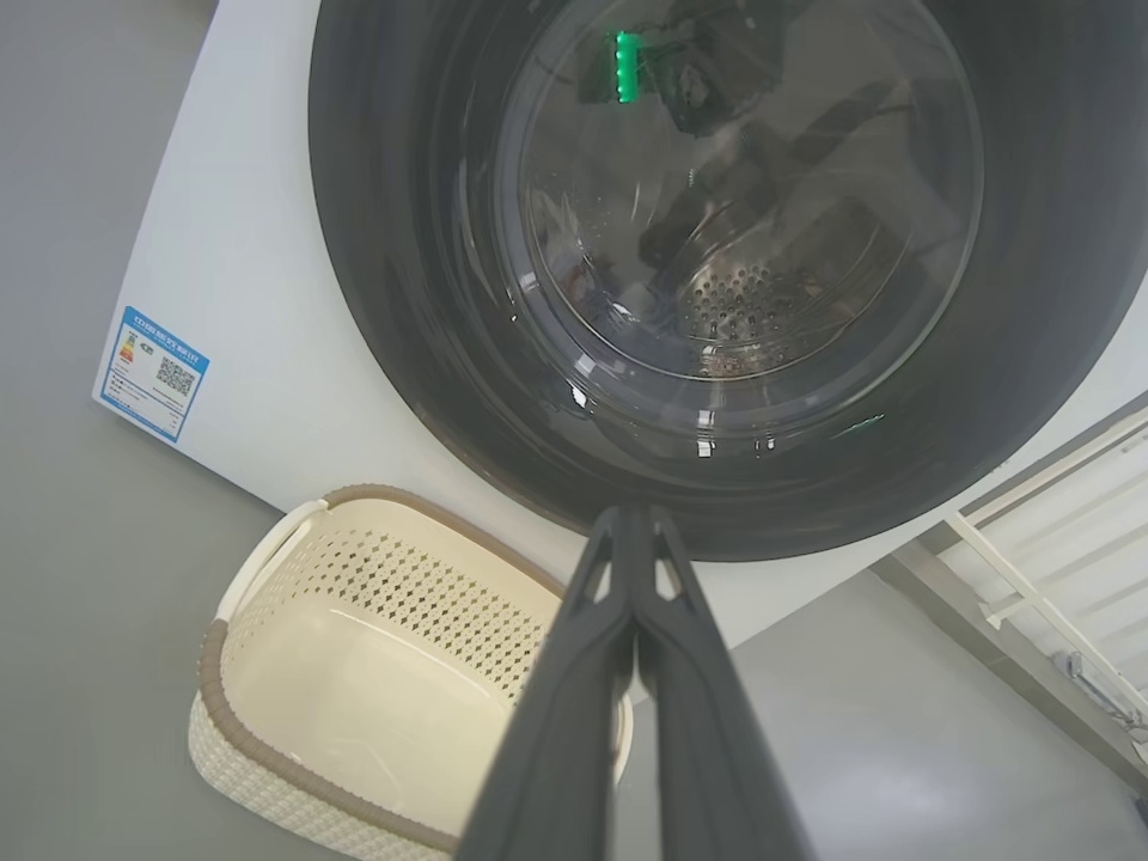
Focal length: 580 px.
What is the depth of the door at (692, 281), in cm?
33.8
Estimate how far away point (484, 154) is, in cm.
34.1
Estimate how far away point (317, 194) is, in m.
0.327
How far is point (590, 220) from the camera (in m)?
0.372
